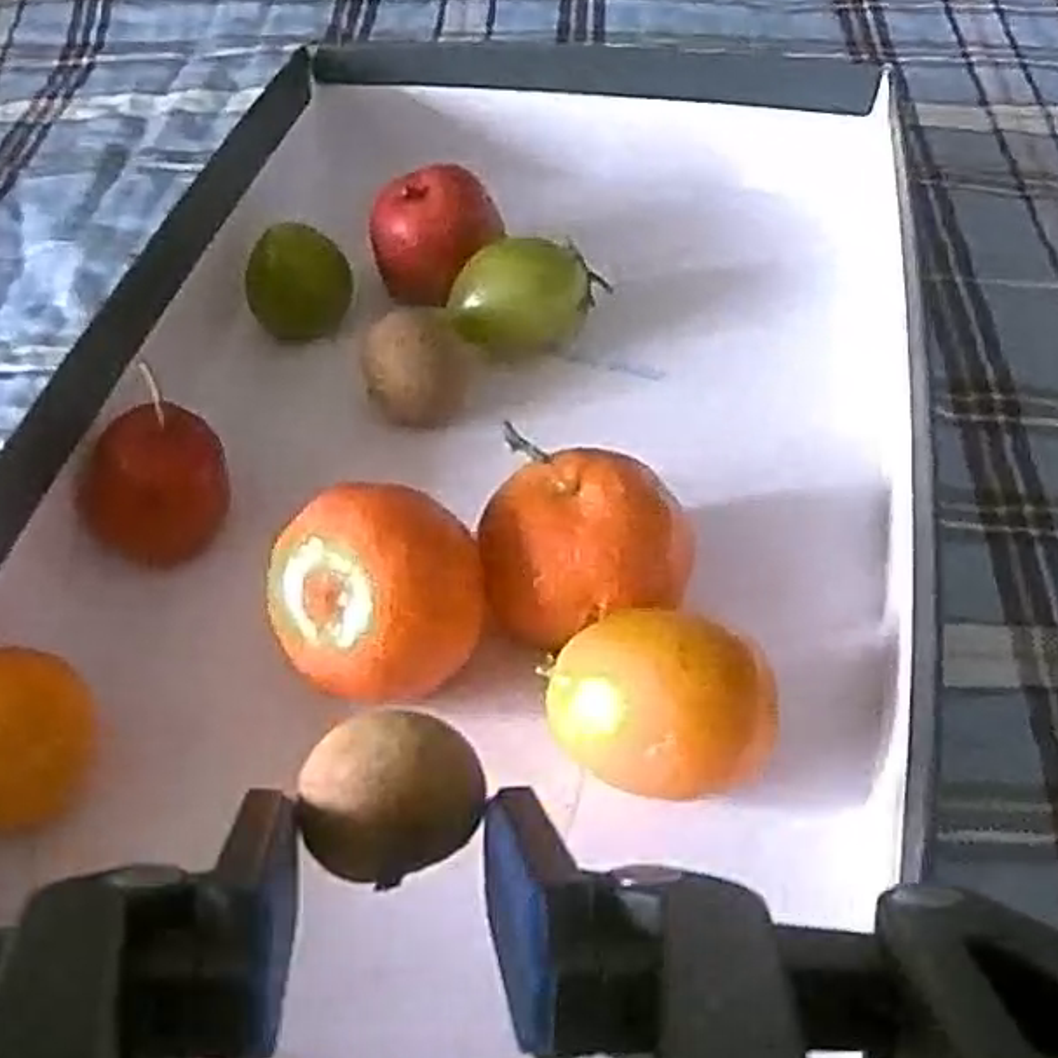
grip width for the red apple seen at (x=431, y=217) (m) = 0.032
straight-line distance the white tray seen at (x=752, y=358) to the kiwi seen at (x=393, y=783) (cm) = 19.8
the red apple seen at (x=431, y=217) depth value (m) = 0.311
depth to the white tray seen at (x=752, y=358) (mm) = 300
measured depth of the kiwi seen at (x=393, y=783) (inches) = 5.3
